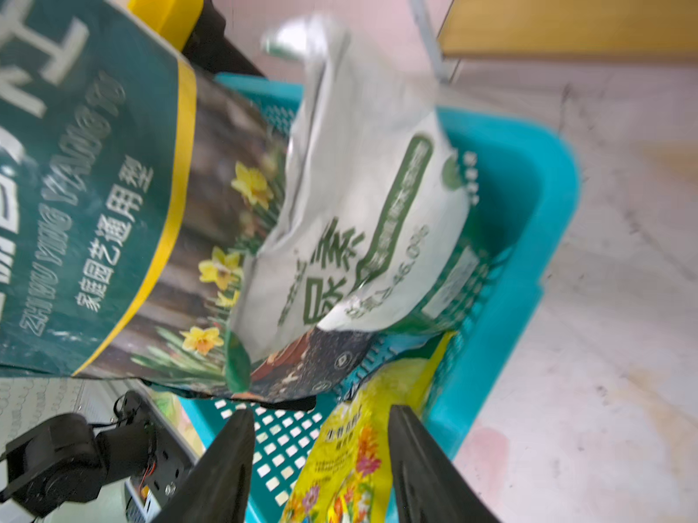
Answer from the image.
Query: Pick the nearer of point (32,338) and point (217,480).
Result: Point (217,480)
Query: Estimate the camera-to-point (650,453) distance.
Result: 18.7 cm
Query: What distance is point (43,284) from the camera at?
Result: 12.6 cm
